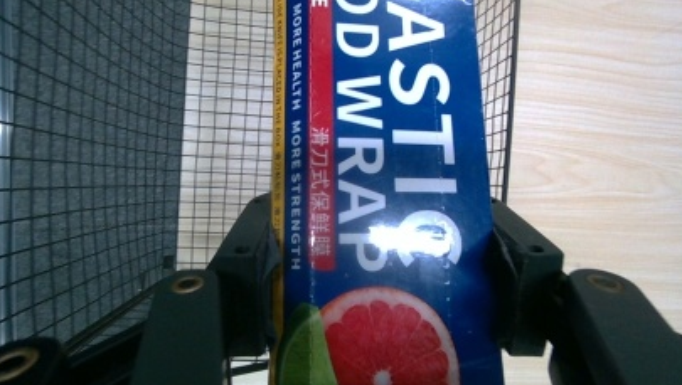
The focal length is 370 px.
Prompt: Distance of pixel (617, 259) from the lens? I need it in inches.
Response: 15.3 in

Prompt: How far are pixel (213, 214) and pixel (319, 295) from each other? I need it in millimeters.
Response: 296 mm

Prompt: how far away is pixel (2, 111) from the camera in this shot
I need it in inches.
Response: 36.3 in

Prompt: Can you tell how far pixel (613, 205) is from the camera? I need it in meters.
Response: 0.386 m

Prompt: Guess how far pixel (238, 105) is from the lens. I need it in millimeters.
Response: 347 mm

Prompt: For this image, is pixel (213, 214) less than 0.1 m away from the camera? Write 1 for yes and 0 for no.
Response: 0

